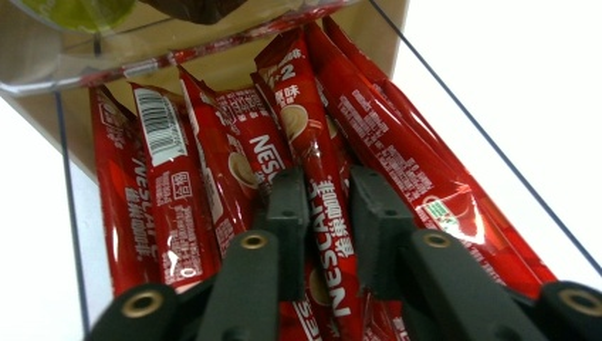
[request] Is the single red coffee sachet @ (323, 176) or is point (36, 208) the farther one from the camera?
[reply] Point (36, 208) is further.
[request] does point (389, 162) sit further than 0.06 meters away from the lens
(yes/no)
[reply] yes
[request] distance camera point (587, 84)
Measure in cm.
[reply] Around 20 centimeters.
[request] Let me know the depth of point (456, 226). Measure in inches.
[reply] It's roughly 3 inches from the lens.
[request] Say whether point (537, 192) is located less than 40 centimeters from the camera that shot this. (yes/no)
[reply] yes
